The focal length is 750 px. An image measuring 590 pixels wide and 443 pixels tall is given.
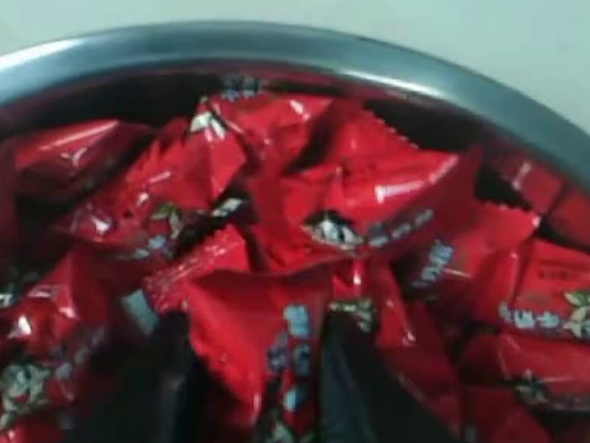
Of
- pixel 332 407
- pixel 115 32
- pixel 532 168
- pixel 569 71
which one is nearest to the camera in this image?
pixel 332 407

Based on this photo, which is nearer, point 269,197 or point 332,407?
point 332,407

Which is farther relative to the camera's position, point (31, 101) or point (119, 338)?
point (119, 338)

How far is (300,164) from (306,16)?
41 millimetres

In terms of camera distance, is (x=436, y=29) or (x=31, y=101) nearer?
(x=31, y=101)

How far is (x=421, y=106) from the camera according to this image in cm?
13.7

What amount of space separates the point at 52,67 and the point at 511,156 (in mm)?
89

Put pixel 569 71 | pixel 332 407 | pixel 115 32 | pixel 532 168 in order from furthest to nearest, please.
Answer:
pixel 569 71
pixel 532 168
pixel 115 32
pixel 332 407

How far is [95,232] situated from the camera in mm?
156

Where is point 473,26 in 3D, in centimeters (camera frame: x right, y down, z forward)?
(4.0, -4.4, 17.0)

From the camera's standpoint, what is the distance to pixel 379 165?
0.143 metres

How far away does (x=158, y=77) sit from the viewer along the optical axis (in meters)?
0.134

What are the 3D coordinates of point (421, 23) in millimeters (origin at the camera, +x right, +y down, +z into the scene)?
(28, -45, 169)

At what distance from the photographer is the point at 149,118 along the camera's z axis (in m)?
0.149

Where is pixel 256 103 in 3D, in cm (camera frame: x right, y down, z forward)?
(-0.8, -2.3, 14.6)

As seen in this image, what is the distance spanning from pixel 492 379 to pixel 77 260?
95mm

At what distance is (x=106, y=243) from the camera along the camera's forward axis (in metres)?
0.156

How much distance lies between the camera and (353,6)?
0.167 meters

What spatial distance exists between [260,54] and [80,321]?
6.5 centimetres

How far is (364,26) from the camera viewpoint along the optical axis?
16.8 centimetres

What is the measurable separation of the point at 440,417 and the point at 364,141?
0.227 ft

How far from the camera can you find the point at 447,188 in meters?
0.145

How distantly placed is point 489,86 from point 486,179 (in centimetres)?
3.5
